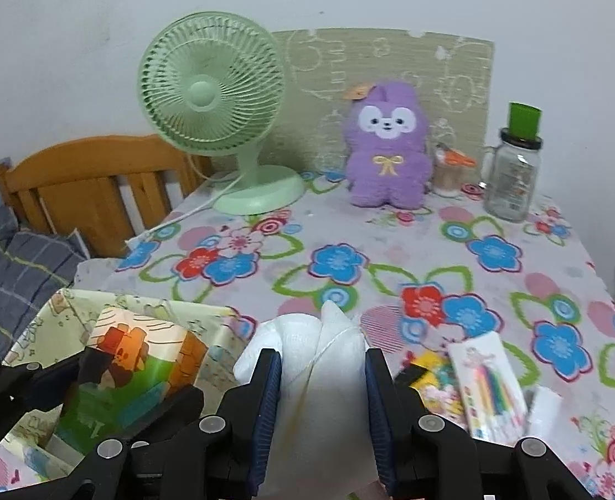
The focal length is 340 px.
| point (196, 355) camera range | 13.9 centimetres |
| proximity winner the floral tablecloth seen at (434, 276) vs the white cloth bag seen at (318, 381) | the white cloth bag |
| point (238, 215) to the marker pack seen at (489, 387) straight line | 44.4 centimetres |
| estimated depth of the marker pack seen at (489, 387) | 22.7 centimetres |
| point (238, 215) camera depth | 55.0 centimetres |
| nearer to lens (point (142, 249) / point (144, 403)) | point (144, 403) |
